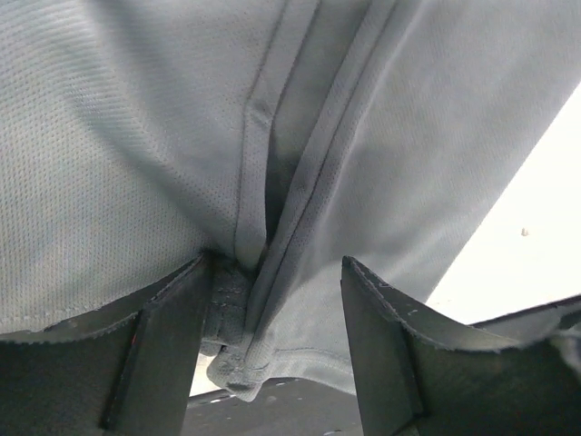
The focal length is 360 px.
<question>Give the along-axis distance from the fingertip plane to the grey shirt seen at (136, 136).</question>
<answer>1.5 centimeters</answer>
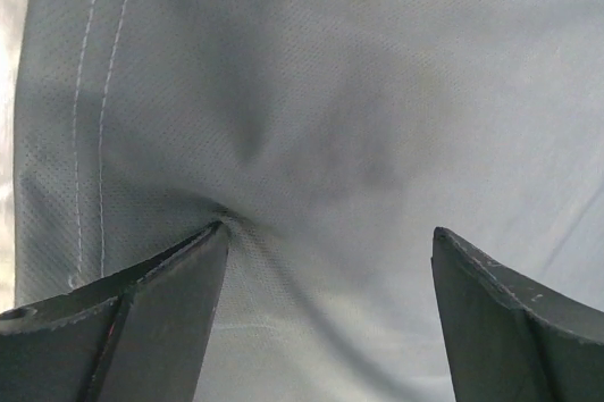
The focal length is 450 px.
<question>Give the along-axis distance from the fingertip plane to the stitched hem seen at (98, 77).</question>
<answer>0.9 centimeters</answer>
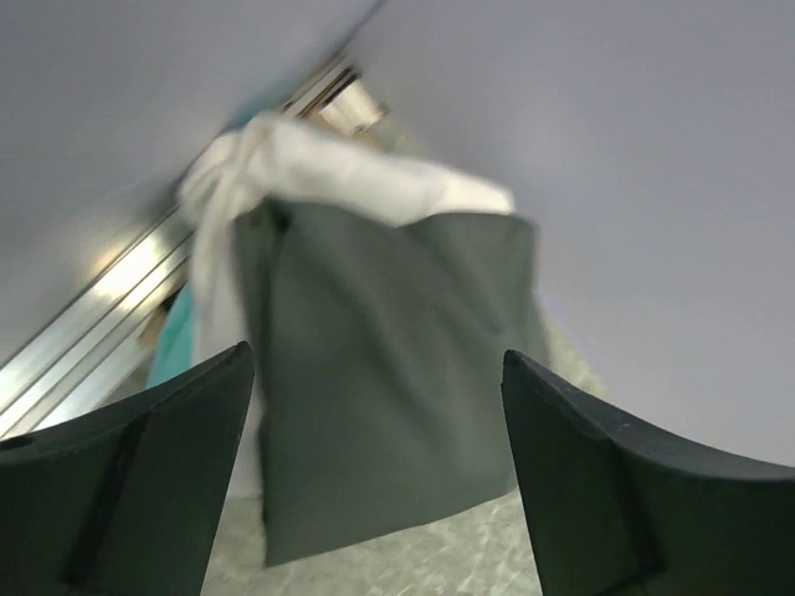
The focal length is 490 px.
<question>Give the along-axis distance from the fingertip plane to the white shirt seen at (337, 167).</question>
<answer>12.6 centimeters</answer>
